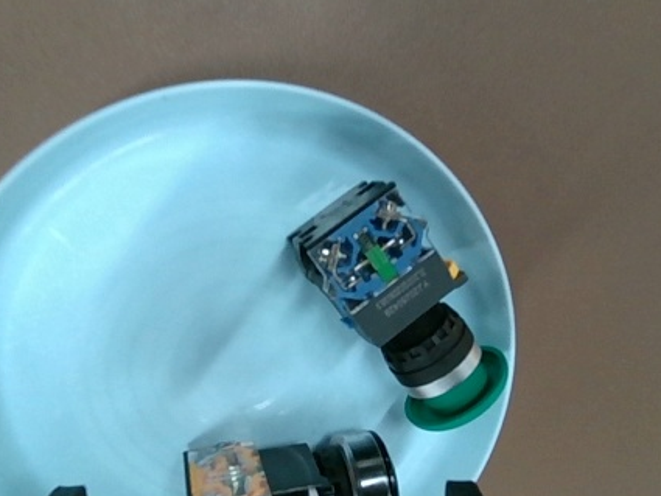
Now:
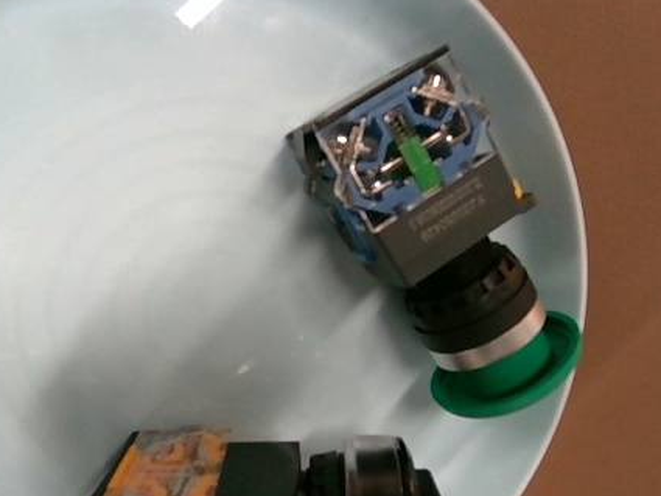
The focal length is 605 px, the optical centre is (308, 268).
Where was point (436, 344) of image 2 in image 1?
[405, 381]
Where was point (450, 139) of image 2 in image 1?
[401, 242]
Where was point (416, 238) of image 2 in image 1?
[381, 315]
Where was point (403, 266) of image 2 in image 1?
[375, 333]
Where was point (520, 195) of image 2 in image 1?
[455, 274]
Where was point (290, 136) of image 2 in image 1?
[289, 237]
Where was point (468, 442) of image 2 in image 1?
[436, 448]
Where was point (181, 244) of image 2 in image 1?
[217, 319]
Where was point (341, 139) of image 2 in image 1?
[325, 252]
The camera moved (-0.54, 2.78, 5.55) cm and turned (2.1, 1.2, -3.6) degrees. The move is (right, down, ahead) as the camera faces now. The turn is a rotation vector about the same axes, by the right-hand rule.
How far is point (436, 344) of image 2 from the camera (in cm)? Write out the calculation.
Match in image 1: (405, 381)
Lens distortion: small
Without the rotation = (405, 381) rotated by (-2.1, -1.2, 3.6) degrees = (385, 409)
Disparity in y = 409 − 344 = 65 px
Pixels from centre = 409 − 268 = 141 px
Depth = (focal length × move down − pixels from centre × move ahead) ÷ disparity = (605 × 2.78 − 141 × 5.55) ÷ 65 = (1681.9 − 782.55) ÷ 65 = 899.35 ÷ 65 = 13.8 cm
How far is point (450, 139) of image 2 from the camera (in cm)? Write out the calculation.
Match in image 1: (401, 242)
Lens distortion: small
Without the rotation = (401, 242) rotated by (-2.1, -1.2, 3.6) degrees = (389, 270)
Disparity in y = 270 − 139 = 131 px
Pixels from centre = 270 − 268 = 2 px
Depth = (focal length × move down − pixels from centre × move ahead) ÷ disparity = (605 × 2.78 − 2 × 5.55) ÷ 131 = (1681.9 − 11.1) ÷ 131 = 1670.8 ÷ 131 = 12.8 cm
